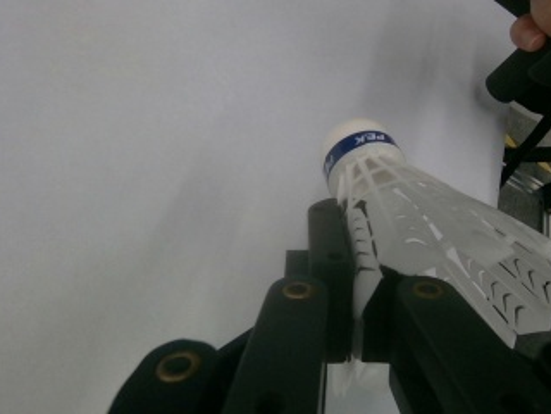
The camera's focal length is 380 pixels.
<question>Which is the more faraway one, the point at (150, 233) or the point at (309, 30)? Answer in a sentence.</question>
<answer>Measured from the camera, the farther of the point at (150, 233) and the point at (309, 30) is the point at (309, 30).</answer>
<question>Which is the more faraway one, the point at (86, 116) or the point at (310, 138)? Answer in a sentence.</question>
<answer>Measured from the camera, the farther of the point at (86, 116) and the point at (310, 138) is the point at (310, 138).</answer>
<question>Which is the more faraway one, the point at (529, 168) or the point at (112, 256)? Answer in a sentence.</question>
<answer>Measured from the camera, the farther of the point at (529, 168) and the point at (112, 256) is the point at (529, 168).</answer>
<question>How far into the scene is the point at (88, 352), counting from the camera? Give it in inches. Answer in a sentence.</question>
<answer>Judging by eye, the point at (88, 352) is 5.4 inches from the camera.</answer>
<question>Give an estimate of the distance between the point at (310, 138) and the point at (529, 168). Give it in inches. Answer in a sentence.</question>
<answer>The segment joining the point at (310, 138) and the point at (529, 168) has a length of 54.9 inches.</answer>
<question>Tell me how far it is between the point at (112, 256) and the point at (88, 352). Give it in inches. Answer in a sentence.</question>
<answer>From the point at (112, 256) to the point at (88, 352) it is 1.4 inches.</answer>
